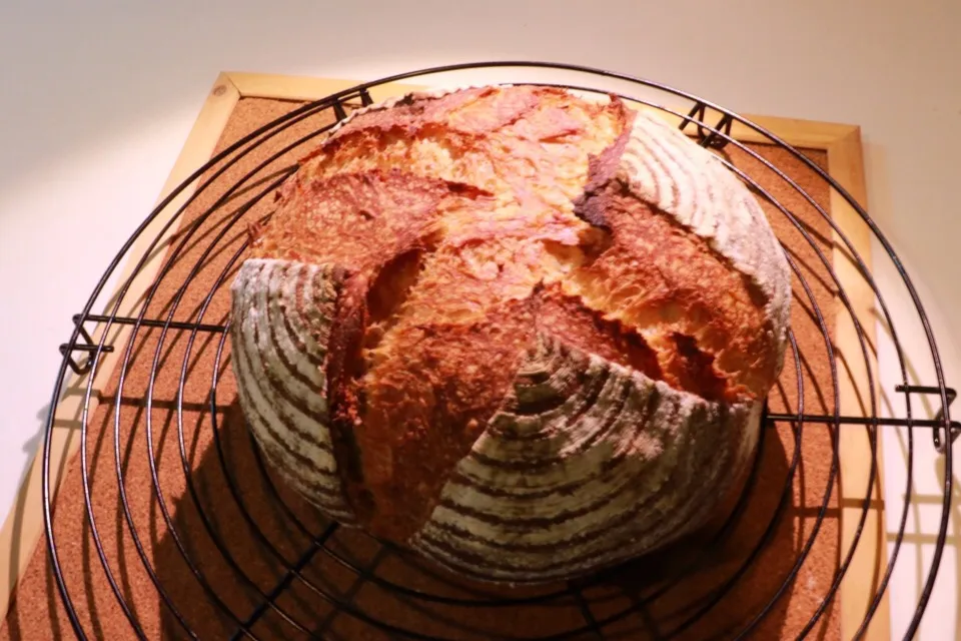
1. need distance the round bread loaf at [511, 331] to pixel [301, 360]
8 cm
2. How far back from the lens is the round bread loaf at [511, 331]?
35 cm
3. From where this photo was taken, how far away is pixel [301, 360]?
36 cm
4. Estimate the distance between the camera and pixel [21, 467].
49 cm
5. Estimate, in the real 3D scene, the distance from pixel [307, 542] to pixel [371, 134].
19 cm
6. Work out how far pixel [371, 134] is from the camera's viewpoint.
40 cm
7. What depth does the camera see pixel [307, 542] at?
46 cm
